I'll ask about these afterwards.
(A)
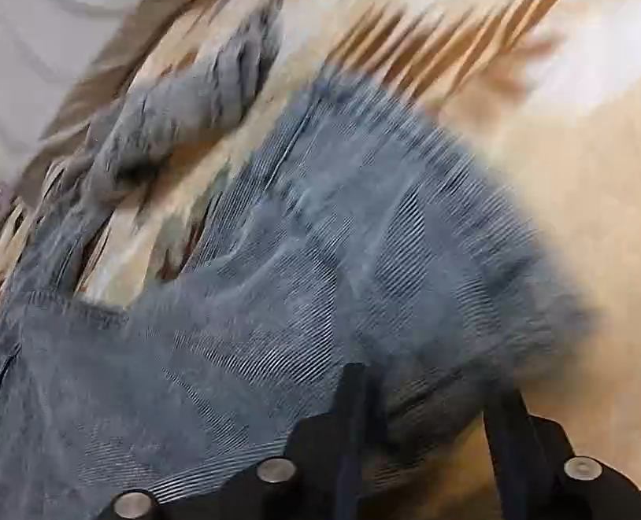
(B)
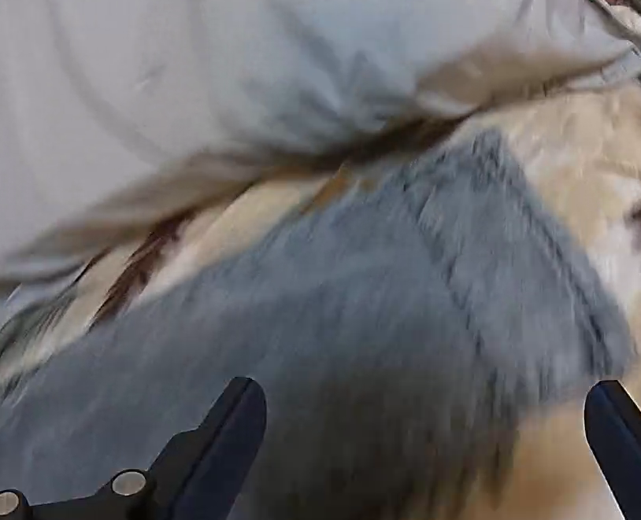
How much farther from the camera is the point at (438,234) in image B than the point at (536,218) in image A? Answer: 0.129 m
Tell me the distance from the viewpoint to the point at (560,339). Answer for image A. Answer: 0.114 m
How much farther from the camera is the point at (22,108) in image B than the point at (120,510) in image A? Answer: 0.252 m
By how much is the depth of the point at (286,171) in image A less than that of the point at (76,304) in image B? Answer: 0.175 m
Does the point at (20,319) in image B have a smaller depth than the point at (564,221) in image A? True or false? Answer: false
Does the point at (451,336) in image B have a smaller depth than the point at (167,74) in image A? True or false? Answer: true
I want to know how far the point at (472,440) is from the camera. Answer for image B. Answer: 0.190 m
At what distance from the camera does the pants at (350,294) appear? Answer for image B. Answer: 0.264 m
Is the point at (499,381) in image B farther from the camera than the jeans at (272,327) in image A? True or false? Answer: true
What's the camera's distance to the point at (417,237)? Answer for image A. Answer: 0.147 m
